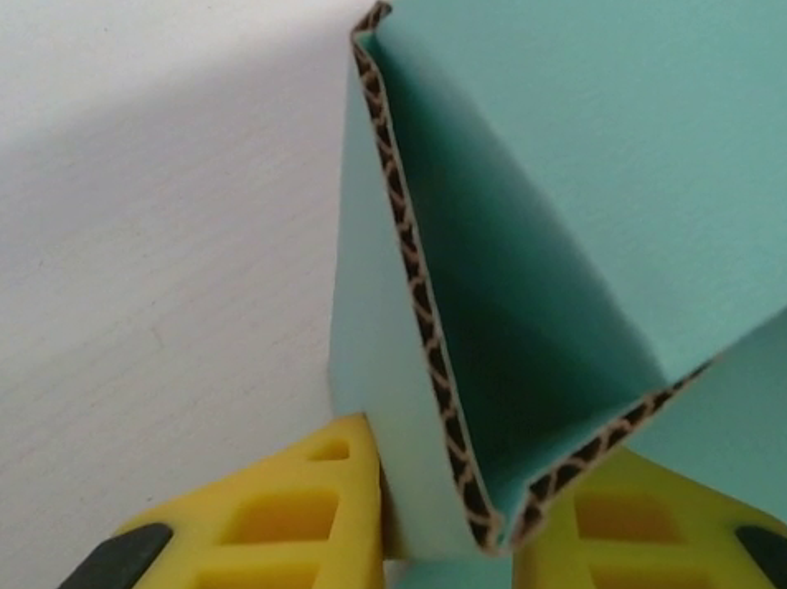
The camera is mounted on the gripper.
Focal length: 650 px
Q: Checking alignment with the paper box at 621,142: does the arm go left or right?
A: Right.
